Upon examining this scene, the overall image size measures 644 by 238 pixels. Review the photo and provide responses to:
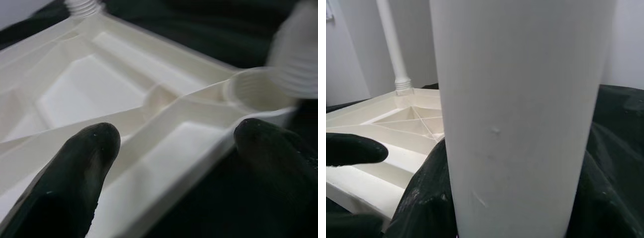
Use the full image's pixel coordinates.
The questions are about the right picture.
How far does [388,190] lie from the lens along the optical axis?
0.209m

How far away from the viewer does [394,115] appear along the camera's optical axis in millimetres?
440

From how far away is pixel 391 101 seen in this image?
20.47 inches

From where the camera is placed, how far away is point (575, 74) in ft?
0.160

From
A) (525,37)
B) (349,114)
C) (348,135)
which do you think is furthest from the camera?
(349,114)

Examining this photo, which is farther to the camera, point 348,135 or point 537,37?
point 348,135

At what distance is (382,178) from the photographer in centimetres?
23.2

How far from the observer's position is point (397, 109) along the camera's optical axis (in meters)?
0.494

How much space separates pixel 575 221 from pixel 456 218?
0.035 metres

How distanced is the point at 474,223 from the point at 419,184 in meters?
0.020

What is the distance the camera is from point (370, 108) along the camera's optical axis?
0.482 meters

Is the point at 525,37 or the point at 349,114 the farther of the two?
the point at 349,114

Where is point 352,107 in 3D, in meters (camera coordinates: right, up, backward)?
(-0.310, 0.021, -0.462)

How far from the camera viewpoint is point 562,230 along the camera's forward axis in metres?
0.058

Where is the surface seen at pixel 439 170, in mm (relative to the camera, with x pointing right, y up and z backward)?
(-14, -17, -62)

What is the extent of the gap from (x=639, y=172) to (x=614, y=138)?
6.9cm
